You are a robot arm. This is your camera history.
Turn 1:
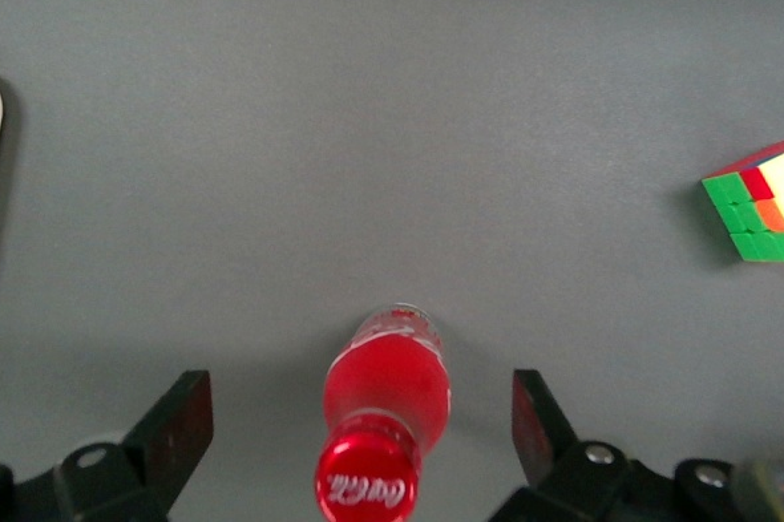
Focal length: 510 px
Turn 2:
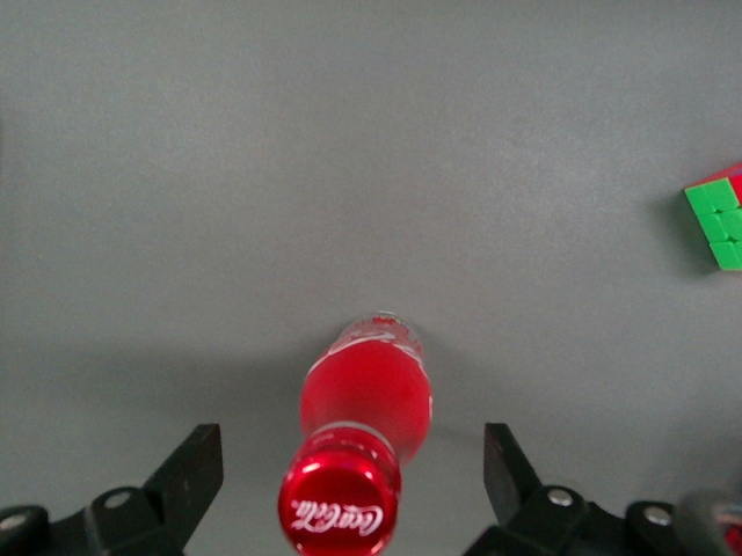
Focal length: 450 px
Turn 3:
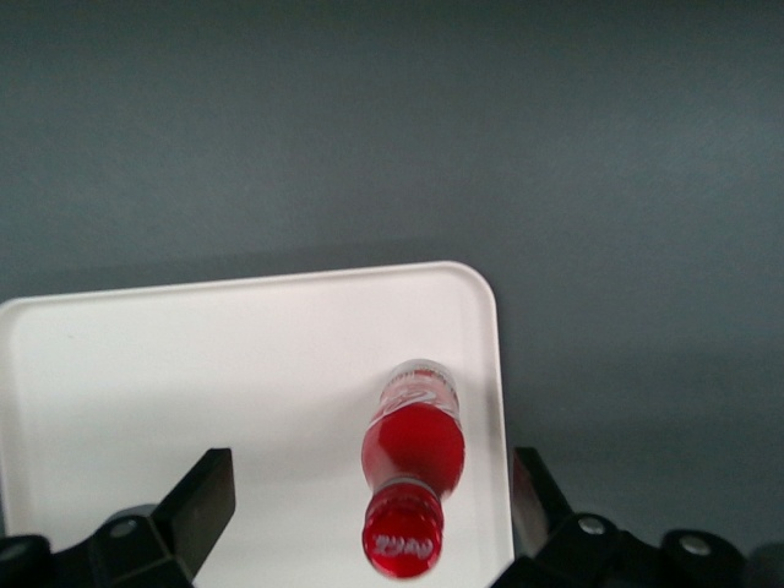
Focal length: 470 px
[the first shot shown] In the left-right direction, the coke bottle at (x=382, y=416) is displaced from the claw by 0.8cm to the right.
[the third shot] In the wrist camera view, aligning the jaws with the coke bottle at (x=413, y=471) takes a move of 1.6cm to the right and 2.5cm down.
